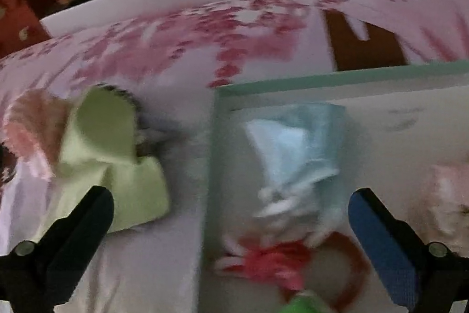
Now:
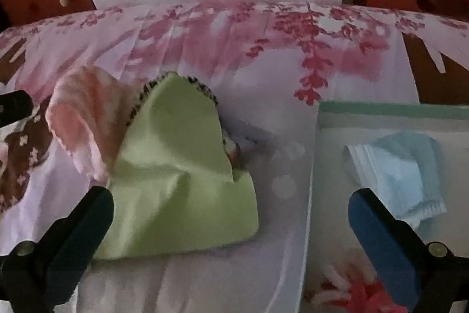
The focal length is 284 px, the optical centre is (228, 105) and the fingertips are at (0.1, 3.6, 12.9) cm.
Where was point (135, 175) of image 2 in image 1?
[75, 173]
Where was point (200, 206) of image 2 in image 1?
[122, 192]
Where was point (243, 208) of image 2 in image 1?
[155, 190]
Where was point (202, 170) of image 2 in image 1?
[120, 161]
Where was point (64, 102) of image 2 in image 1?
[12, 121]
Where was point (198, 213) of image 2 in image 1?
[121, 198]
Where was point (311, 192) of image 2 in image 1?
[209, 170]
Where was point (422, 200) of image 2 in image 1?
[305, 164]
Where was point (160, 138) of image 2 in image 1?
[84, 140]
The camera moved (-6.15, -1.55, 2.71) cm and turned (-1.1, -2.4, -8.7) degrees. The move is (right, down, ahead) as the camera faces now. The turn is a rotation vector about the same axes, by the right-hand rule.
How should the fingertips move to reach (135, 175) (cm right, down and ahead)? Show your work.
In image 1: (75, 173)
Lens distortion: too large to triangulate
Depth ≈ 18.5 cm
Right of the camera ≈ -6.4 cm
Down from the camera ≈ 4.8 cm
From the fingertips = (right, down, depth) − fingertips = (-6.4, 4.8, 18.5) − (0.1, 3.6, 12.9) = (-6.5, 1.2, 5.6) cm
Between the fingers? no
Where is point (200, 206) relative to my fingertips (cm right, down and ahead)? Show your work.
In image 1: (122, 192)
Lens distortion: too large to triangulate
Depth ≈ 17.0 cm
Right of the camera ≈ -1.8 cm
Down from the camera ≈ 6.3 cm
From the fingertips = (right, down, depth) − fingertips = (-1.8, 6.3, 17.0) − (0.1, 3.6, 12.9) = (-1.9, 2.7, 4.1) cm
Between the fingers? no
